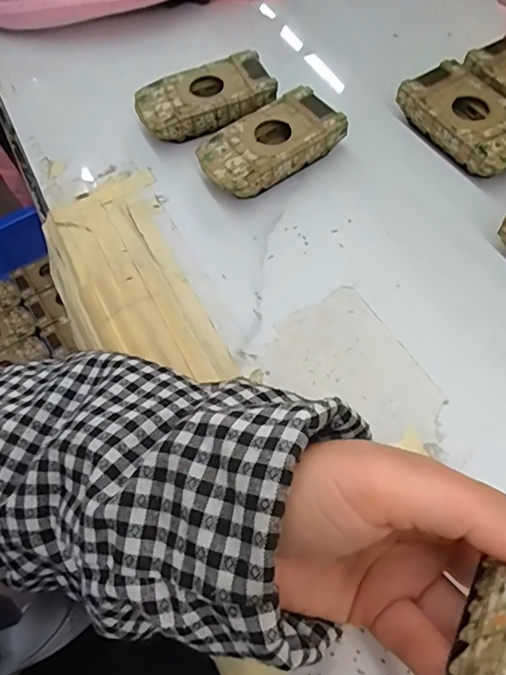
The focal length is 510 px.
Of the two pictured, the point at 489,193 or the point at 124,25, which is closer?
the point at 489,193

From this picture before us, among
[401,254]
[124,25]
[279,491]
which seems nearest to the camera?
[279,491]

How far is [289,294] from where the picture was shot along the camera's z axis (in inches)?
12.23

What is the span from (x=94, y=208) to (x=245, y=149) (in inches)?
4.29

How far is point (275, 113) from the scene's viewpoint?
354mm

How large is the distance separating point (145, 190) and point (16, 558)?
238mm

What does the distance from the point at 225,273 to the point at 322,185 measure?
0.317 ft

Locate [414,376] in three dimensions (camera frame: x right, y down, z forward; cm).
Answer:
(8.8, 2.1, 28.1)

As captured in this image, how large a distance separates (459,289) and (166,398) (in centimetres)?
18.8

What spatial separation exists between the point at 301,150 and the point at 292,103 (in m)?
0.044

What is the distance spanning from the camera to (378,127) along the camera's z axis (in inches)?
14.70

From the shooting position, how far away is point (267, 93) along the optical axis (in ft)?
1.202

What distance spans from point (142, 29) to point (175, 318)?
32.9 centimetres

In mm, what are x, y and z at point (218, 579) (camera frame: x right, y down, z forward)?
(-11, 75, 159)

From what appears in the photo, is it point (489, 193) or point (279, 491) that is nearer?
point (279, 491)

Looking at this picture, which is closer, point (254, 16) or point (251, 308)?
point (251, 308)

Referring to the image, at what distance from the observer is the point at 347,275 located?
12.32 inches

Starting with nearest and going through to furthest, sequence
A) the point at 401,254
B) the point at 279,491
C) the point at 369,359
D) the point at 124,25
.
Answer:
the point at 279,491, the point at 369,359, the point at 401,254, the point at 124,25

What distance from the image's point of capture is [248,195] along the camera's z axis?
0.334 m

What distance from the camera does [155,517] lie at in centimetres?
17.8

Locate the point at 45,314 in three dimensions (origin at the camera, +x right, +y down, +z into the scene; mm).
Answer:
(-254, -29, 630)

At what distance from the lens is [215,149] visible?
0.340 m

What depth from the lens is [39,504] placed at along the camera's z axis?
0.213 meters
